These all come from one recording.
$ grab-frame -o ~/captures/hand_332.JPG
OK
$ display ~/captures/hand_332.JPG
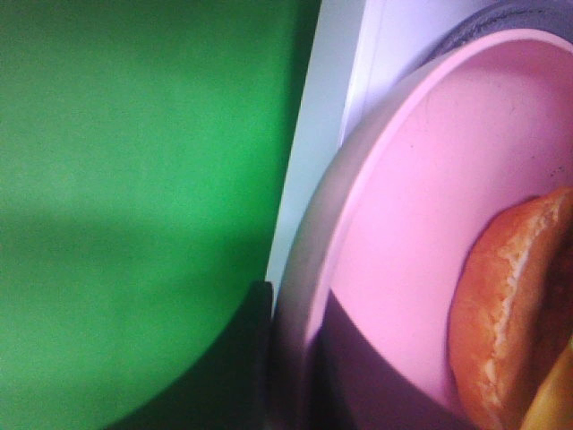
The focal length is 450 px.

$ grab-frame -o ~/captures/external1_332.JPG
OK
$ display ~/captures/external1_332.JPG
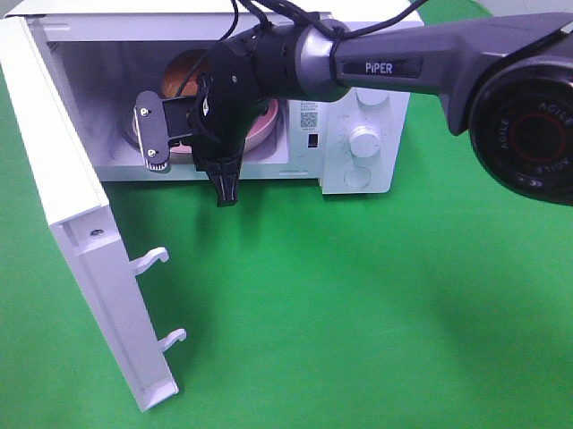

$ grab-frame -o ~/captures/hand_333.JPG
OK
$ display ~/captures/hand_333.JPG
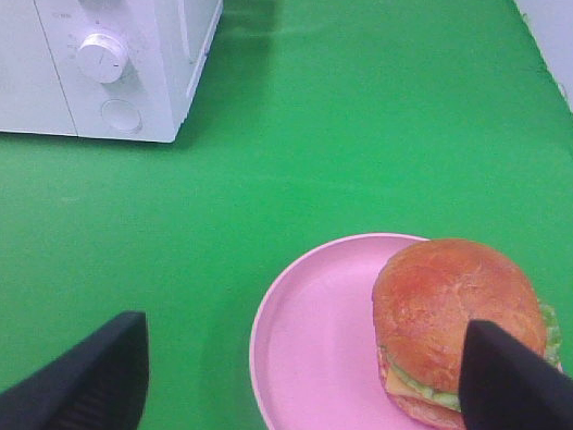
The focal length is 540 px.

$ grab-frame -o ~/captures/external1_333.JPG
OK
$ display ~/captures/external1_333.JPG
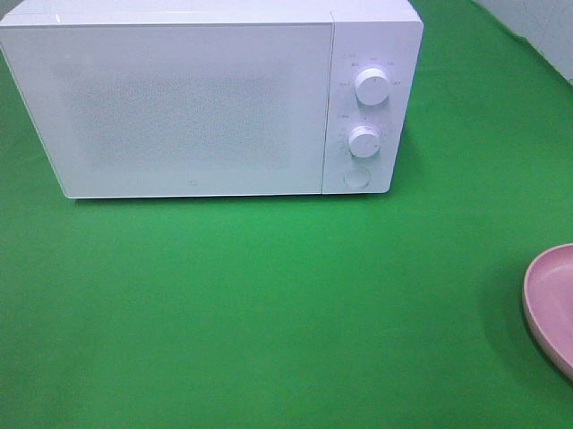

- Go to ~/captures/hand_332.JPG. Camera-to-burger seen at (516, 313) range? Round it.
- ~15 centimeters
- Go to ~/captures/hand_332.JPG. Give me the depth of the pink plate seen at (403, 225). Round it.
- ~15 centimeters
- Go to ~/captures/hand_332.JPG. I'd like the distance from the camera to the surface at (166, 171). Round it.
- ~17 centimeters
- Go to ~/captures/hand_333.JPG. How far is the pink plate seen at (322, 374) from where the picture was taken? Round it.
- ~37 centimeters
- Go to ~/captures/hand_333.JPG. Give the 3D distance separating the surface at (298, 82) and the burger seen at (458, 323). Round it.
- ~41 centimeters
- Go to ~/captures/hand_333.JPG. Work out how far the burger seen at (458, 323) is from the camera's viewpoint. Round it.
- ~30 centimeters
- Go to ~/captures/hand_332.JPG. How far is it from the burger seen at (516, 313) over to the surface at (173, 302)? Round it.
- ~12 centimeters
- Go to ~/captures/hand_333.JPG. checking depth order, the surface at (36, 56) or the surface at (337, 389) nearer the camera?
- the surface at (337, 389)
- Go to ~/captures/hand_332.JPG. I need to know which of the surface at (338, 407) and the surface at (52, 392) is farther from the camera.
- the surface at (52, 392)
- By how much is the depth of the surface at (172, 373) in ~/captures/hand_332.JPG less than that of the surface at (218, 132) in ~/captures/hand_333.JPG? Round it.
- 39 centimeters
